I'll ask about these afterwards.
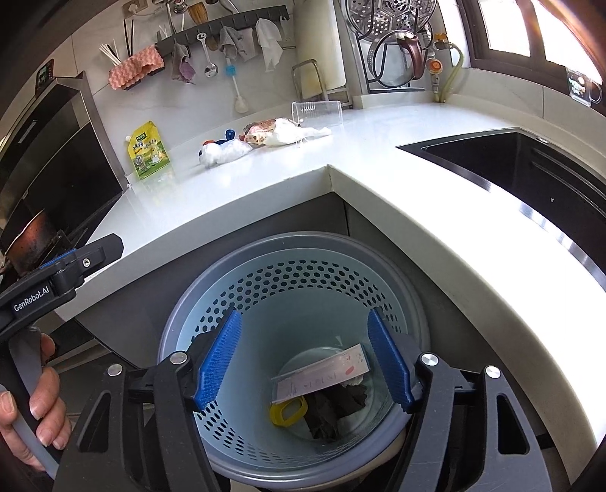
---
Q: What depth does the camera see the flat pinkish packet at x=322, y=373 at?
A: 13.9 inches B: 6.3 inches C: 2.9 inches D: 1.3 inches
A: A
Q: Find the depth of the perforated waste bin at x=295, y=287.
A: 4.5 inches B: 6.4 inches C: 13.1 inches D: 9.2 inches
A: C
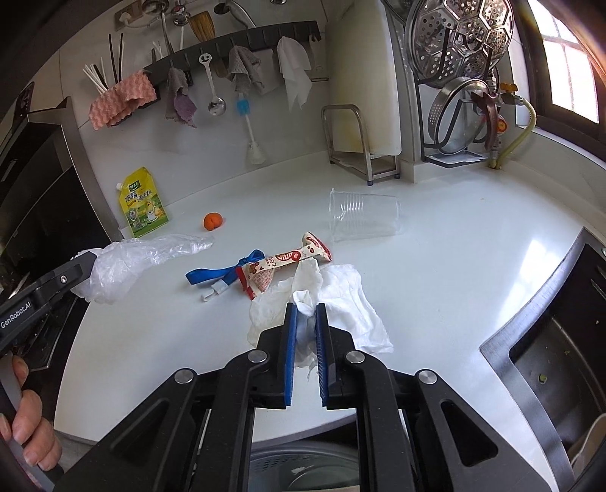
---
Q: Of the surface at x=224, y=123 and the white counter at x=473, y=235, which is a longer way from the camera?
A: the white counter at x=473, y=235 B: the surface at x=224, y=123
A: B
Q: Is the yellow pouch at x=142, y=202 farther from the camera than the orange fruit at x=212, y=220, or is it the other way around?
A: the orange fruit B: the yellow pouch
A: B
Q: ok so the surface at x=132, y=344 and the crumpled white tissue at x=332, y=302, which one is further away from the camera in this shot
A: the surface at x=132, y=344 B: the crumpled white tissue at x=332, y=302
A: A
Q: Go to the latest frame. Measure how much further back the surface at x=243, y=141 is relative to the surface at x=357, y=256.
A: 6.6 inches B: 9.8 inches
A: B
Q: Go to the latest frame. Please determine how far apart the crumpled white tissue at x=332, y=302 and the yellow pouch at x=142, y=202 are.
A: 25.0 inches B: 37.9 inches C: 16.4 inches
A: A
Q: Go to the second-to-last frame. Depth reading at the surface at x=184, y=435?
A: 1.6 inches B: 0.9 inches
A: A
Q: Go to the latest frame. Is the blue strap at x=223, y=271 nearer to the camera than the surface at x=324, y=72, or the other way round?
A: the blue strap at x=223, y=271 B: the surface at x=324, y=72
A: A
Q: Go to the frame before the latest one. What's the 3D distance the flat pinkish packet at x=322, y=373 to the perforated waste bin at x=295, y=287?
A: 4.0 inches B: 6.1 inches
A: B
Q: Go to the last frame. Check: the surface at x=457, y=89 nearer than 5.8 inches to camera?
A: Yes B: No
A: B
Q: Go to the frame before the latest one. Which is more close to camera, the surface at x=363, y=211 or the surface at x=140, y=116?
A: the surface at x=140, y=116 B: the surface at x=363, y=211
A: B
